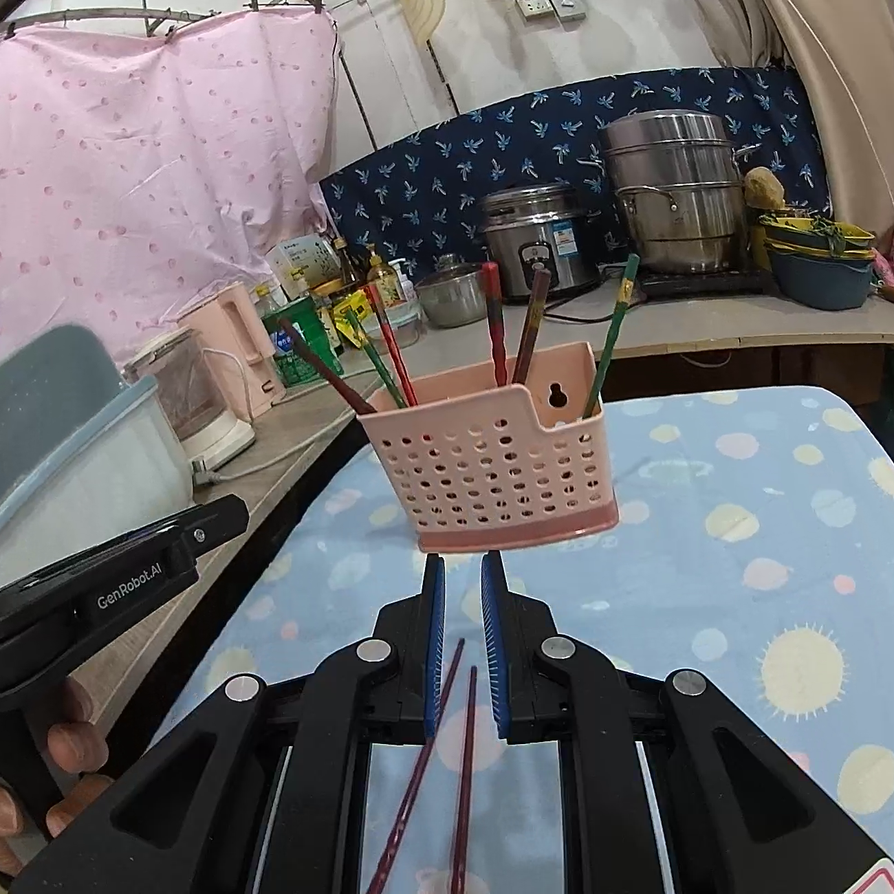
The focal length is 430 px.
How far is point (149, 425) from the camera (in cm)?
38.4
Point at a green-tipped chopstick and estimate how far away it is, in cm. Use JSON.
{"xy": [635, 262], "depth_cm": 27.2}
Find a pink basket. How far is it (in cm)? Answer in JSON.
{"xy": [482, 463], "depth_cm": 32.4}
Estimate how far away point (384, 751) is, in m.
0.232
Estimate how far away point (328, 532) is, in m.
0.464
